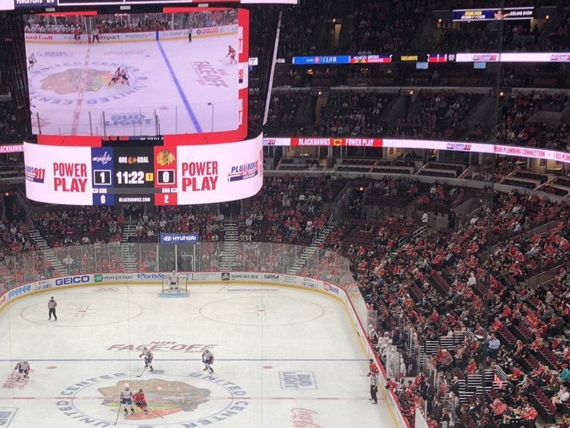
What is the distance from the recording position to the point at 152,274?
42575 mm

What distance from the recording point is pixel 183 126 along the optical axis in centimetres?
2590

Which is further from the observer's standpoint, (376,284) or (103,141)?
(376,284)

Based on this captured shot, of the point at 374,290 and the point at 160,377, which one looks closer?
the point at 160,377

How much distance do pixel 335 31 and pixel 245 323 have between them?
17.7 metres

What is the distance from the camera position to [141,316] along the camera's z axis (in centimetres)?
3721

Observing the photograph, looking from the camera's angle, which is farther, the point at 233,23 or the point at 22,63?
the point at 22,63

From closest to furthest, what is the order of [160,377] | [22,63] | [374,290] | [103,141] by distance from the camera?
[103,141] < [160,377] < [374,290] < [22,63]

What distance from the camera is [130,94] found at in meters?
25.6

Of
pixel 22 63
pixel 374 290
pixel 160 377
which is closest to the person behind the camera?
pixel 160 377

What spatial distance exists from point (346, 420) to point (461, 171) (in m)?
21.4

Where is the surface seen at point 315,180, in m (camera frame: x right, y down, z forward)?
(1.33, -1.52, 48.84)

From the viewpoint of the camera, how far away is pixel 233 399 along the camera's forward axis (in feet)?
92.5

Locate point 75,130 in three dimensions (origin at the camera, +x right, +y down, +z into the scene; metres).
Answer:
(-5.21, -2.08, 25.69)

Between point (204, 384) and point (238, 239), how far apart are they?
1542cm

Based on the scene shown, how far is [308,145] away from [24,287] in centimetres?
1687

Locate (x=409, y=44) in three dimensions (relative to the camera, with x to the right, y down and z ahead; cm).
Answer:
(542, -744, 4830)

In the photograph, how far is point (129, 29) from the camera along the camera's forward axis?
25.5 meters

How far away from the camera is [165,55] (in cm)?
2579

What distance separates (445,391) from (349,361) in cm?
697

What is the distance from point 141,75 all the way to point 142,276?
18102 mm

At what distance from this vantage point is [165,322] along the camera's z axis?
36.5m

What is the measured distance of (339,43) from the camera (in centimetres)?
4839
